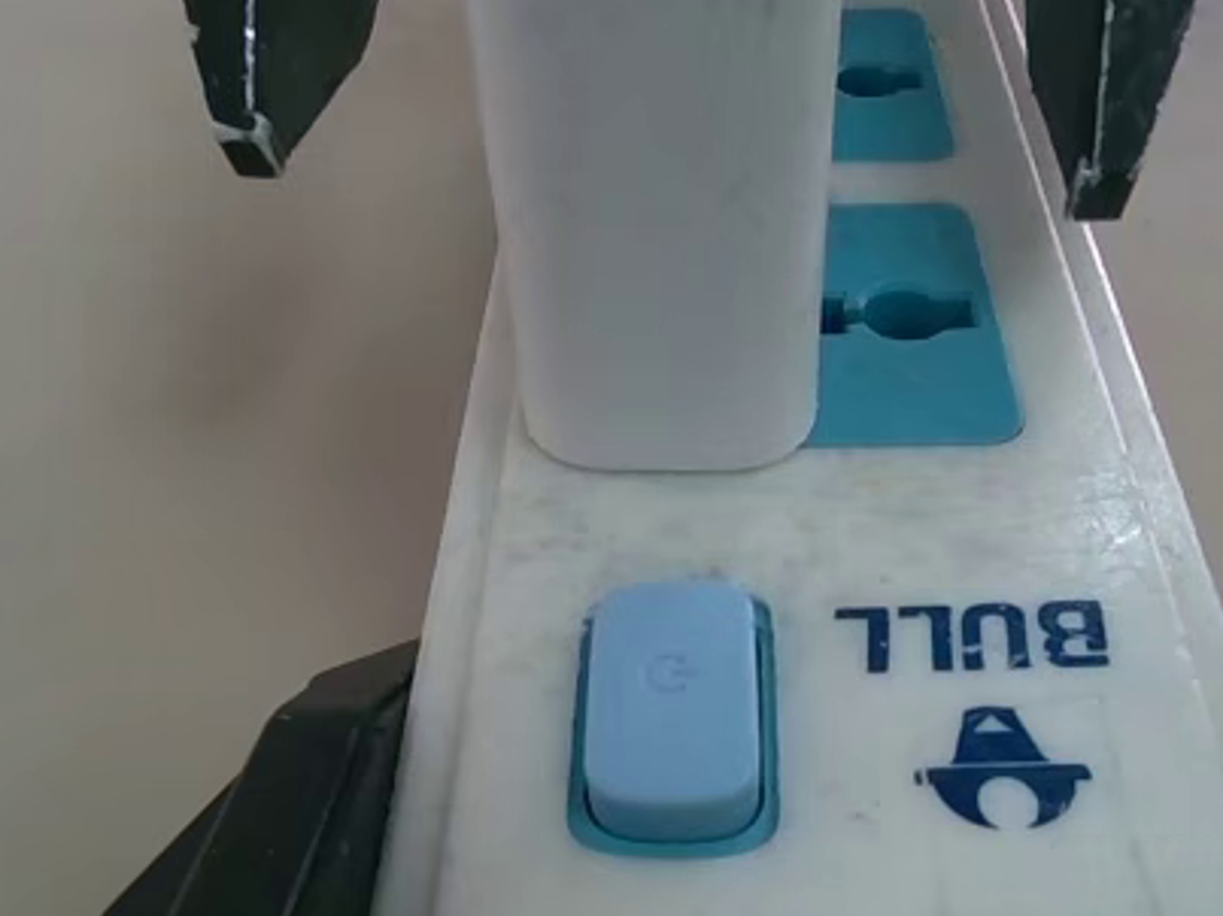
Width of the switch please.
1.1 centimetres
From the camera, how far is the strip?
7.1 centimetres
